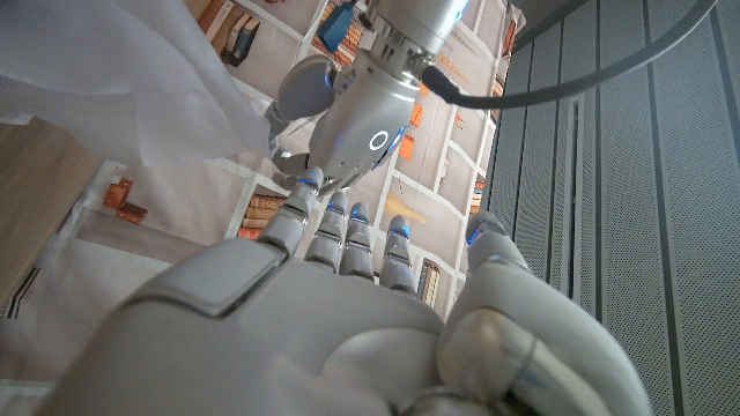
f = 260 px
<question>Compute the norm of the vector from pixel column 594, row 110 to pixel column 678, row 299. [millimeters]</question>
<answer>917 millimeters</answer>
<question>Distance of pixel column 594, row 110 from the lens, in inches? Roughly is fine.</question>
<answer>53 inches</answer>
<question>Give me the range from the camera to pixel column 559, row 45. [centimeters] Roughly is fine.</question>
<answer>170 centimeters</answer>
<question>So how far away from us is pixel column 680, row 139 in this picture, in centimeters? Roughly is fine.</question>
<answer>103 centimeters</answer>
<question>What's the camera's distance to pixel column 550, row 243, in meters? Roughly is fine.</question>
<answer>1.30 meters</answer>
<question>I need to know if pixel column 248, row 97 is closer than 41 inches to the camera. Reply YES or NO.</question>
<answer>YES</answer>
